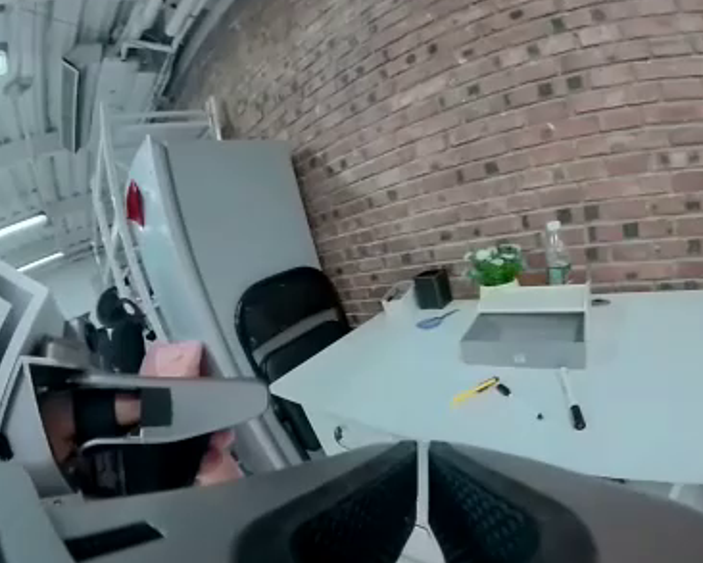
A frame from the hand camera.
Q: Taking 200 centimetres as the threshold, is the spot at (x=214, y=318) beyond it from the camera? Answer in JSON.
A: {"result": false}
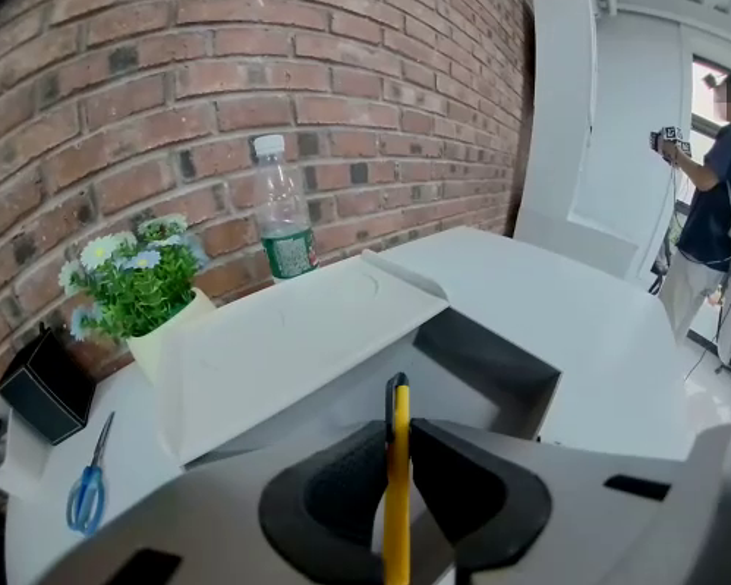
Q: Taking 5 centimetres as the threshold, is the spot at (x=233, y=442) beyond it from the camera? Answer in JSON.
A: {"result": true}
